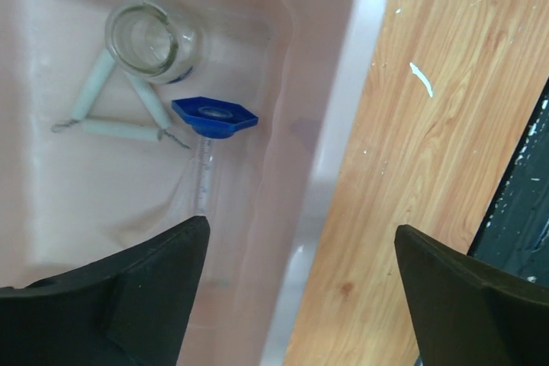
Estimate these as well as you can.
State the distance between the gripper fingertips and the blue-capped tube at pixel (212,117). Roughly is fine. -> 11 centimetres.
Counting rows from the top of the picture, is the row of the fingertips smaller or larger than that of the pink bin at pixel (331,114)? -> Larger.
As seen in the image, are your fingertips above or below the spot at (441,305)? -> Above.
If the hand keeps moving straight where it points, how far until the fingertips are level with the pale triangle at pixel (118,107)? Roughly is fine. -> 11 centimetres.
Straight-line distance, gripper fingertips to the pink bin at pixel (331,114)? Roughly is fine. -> 6 centimetres.
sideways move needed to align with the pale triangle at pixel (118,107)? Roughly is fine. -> 13 centimetres to the left.
